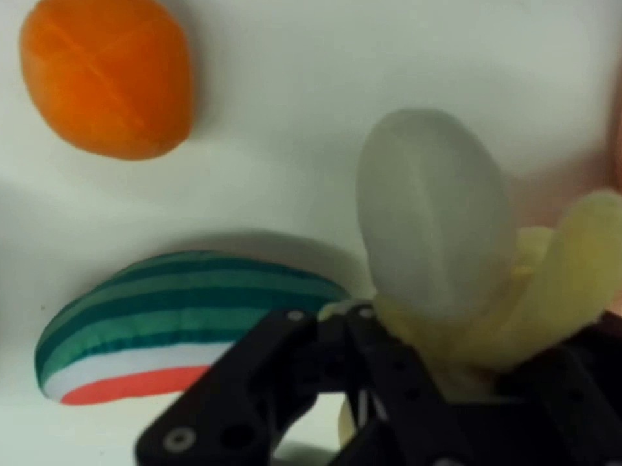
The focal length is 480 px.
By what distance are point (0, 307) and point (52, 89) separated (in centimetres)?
12.2

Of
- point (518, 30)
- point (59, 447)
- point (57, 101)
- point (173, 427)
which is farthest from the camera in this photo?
point (59, 447)

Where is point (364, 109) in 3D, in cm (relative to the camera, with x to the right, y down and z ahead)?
(2.1, -4.8, 18.4)

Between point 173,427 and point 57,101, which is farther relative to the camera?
point 57,101

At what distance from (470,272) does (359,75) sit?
98 mm

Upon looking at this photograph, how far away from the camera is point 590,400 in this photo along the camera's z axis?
0.086m

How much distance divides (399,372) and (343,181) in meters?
0.110

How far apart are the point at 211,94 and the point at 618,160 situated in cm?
15.7

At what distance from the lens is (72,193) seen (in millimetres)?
200

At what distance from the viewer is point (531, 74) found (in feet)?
0.580

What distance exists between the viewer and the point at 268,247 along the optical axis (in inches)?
8.02

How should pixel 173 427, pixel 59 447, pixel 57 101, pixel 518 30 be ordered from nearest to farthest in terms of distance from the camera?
pixel 173 427 < pixel 57 101 < pixel 518 30 < pixel 59 447

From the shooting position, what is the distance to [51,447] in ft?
0.796

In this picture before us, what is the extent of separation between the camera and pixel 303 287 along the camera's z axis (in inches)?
7.08

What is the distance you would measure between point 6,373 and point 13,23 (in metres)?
0.156

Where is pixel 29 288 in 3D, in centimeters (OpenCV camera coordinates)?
(-12.5, 2.5, 21.5)

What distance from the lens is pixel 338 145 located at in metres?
0.189

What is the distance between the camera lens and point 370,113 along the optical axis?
18.4 cm

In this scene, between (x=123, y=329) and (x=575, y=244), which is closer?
(x=575, y=244)

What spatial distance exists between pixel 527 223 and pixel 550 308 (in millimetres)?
104

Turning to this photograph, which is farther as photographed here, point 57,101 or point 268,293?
point 268,293

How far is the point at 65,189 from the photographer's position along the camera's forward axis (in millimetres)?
200

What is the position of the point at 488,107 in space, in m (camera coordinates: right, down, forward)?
(0.069, -0.048, 0.181)
